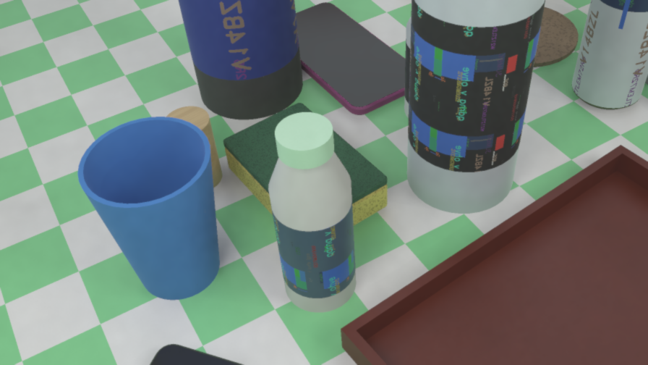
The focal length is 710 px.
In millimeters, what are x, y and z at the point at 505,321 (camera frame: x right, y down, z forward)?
(108, 83, 422)

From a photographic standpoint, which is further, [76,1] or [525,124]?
[76,1]

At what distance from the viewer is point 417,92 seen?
0.442 metres

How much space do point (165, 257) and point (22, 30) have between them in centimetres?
39.5

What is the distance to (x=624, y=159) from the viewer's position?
49.4 cm

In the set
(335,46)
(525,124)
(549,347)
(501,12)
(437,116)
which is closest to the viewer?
(501,12)

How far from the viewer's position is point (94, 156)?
1.353 ft

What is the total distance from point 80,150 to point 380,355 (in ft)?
0.980

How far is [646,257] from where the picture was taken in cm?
44.9

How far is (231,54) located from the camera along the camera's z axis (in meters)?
0.530

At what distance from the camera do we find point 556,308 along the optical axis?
1.401ft

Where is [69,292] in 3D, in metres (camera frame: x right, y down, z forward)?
(-0.166, 0.072, 0.463)

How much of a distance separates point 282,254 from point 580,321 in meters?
0.181

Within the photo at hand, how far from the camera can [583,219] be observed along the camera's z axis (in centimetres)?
47.5

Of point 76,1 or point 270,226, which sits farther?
point 76,1

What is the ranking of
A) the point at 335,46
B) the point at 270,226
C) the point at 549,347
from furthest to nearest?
the point at 335,46, the point at 270,226, the point at 549,347

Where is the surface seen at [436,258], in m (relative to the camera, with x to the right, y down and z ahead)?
(0.074, 0.050, 0.463)

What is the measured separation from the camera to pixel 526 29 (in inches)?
15.45

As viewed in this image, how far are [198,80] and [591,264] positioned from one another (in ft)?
1.083

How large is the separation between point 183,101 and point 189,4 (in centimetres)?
10.7

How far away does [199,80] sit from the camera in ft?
1.885

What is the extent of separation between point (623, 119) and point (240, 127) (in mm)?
300
